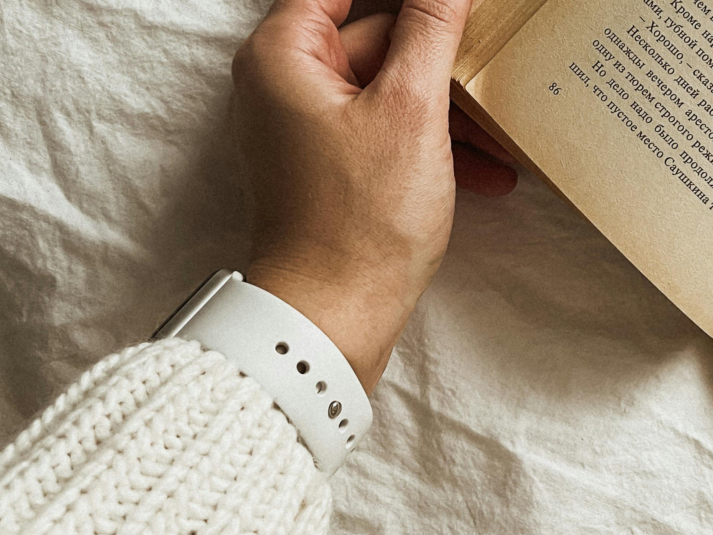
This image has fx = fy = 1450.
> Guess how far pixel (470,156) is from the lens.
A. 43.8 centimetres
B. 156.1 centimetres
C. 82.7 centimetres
A.
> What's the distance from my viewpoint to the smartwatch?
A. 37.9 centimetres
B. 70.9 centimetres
A.
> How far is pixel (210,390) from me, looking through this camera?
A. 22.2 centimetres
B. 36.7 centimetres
B.
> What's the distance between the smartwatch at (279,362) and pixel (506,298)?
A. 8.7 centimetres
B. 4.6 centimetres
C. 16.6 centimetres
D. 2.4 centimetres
A.
